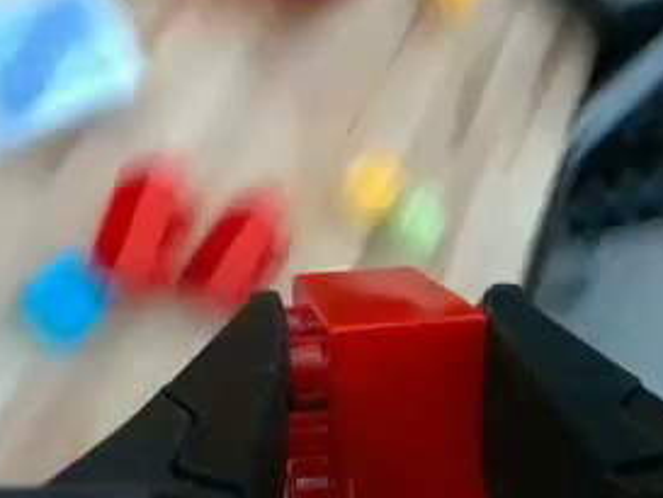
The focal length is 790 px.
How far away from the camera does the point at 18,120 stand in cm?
35.8

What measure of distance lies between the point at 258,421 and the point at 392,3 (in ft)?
1.757

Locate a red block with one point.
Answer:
[392,416]

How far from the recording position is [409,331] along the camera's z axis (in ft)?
0.304

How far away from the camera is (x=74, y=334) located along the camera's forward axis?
0.359 metres

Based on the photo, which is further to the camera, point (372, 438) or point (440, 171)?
point (440, 171)

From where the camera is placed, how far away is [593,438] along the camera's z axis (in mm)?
67

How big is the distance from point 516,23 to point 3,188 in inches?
18.10

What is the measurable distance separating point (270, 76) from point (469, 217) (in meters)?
0.187

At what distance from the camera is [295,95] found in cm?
49.2

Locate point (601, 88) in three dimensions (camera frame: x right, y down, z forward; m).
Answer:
(0.246, -0.148, 0.722)

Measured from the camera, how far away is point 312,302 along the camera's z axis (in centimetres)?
10.4

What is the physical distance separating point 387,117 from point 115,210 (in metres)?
0.221

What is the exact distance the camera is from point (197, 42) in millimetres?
452

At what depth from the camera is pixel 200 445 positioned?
0.215 ft

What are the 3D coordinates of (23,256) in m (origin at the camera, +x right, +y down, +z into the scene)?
(-0.147, 0.003, 0.368)

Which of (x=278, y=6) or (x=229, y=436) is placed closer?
(x=229, y=436)
